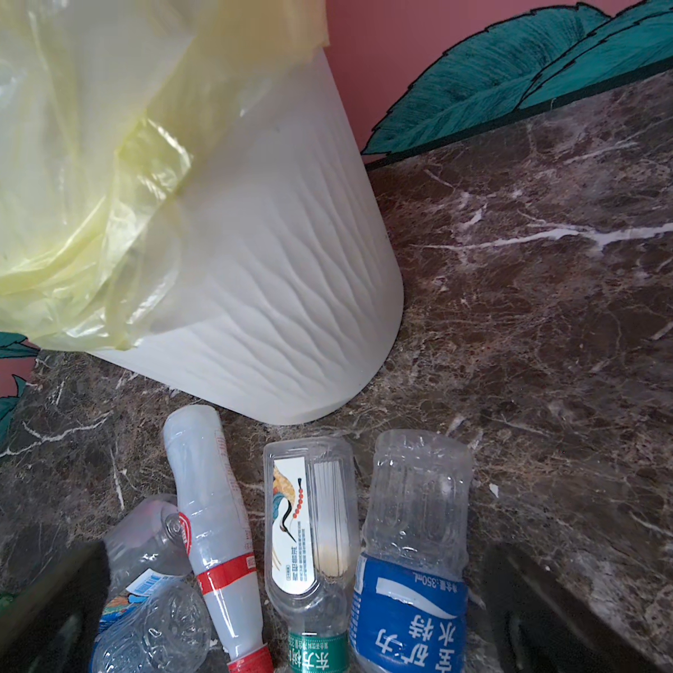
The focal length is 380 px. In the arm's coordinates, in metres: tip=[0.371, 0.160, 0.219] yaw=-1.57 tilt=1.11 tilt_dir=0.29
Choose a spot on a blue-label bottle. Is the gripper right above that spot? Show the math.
Blue-label bottle: at (411, 583)
Spot straight below the gripper: (430, 585)
Gap right in the picture ~ -0.009 m
Gap up in the picture ~ 0.001 m
Picture right, in the arm's axes = (cos(yaw), sin(yaw)) = (cos(-1.57), sin(-1.57)) = (0.001, -1.000)
Picture up, in the arm's axes = (-sin(yaw), cos(yaw)) = (1.000, 0.001)
Move = gap right * picture right + gap up * picture up = -0.009 * (0.001, -1.000) + 0.001 * (1.000, 0.001) = (0.001, 0.009) m
Goal = tip + move = (0.371, 0.160) + (0.001, 0.009) = (0.372, 0.169) m
Length of the move = sqrt(0.001**2 + 0.009**2) = 0.009 m
Lined up (within 0.02 m)? 0.009 < 0.02, so yes
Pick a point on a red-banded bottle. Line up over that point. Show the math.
Red-banded bottle: at (219, 524)
Spot straight below the gripper: (430, 585)
Gap right in the picture ~ -0.156 m
Gap up in the picture ~ 0.040 m
Picture right, in the arm's axes = (cos(yaw), sin(yaw)) = (cos(-1.57), sin(-1.57)) = (0.001, -1.000)
Picture up, in the arm's axes = (-sin(yaw), cos(yaw)) = (1.000, 0.001)
Move = gap right * picture right + gap up * picture up = -0.156 * (0.001, -1.000) + 0.040 * (1.000, 0.001) = (0.040, 0.156) m
Goal = tip + move = (0.371, 0.160) + (0.040, 0.156) = (0.411, 0.316) m
Length of the move = sqrt(0.040**2 + 0.156**2) = 0.161 m
Already lined up (within 0.02 m)? 0.161 >= 0.02, so no
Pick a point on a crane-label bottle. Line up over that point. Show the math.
Crane-label bottle: at (309, 524)
Spot straight below the gripper: (430, 585)
Gap right in the picture ~ -0.070 m
Gap up in the picture ~ 0.033 m
Picture right, in the arm's axes = (cos(yaw), sin(yaw)) = (cos(-1.57), sin(-1.57)) = (0.001, -1.000)
Picture up, in the arm's axes = (-sin(yaw), cos(yaw)) = (1.000, 0.001)
Move = gap right * picture right + gap up * picture up = -0.070 * (0.001, -1.000) + 0.033 * (1.000, 0.001) = (0.033, 0.070) m
Goal = tip + move = (0.371, 0.160) + (0.033, 0.070) = (0.404, 0.230) m
Length of the move = sqrt(0.033**2 + 0.070**2) = 0.077 m
Already lined up (within 0.02 m)? 0.077 >= 0.02, so no
